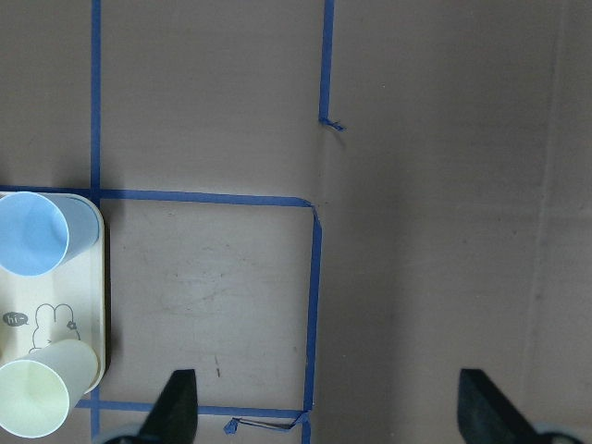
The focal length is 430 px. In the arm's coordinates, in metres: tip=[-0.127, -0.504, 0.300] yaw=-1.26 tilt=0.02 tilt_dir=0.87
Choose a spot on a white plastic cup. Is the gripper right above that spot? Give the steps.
White plastic cup: pixel (43, 383)
Where the gripper would land: (313, 251)
Gap right in the image ≈ -0.290 m
Gap up in the image ≈ -0.139 m
Image right, in the arm's axes = (cos(yaw), sin(yaw)) = (cos(-1.26), sin(-1.26)) = (0.306, -0.952)
Image up, in the arm's axes = (-sin(yaw), cos(yaw)) = (0.952, 0.306)
Move = gap right × image right + gap up × image up = -0.290 × (0.306, -0.952) + (-0.139) × (0.952, 0.306) = (-0.221, 0.234) m
New position = tip + move = (-0.127, -0.504) + (-0.221, 0.234) = (-0.348, -0.270) m
Length of the move = √((-0.221)² + 0.234²) = 0.322 m
Lined up (within 0.02 m)? 0.322 ≥ 0.02, so no
